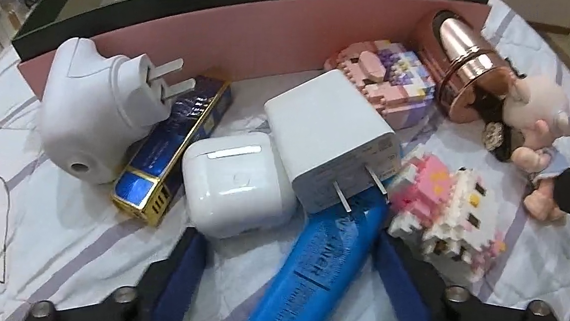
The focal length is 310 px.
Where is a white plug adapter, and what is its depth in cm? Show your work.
Location: (335, 144)
Edges: (284, 167), (382, 118)
Span in the image = √((382 − 284)² + (167 − 118)²) = 110 px
Actual span ≈ 3.9 cm
Depth = focal length × actual span / span in the image = 310 × 3.9 / 110 = 11.0 cm
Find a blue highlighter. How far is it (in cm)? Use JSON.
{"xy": [333, 246], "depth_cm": 10.2}
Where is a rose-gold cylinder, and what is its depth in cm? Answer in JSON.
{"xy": [460, 61], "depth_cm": 13.5}
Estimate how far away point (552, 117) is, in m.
0.106
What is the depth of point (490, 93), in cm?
13.7
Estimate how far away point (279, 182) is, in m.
0.113
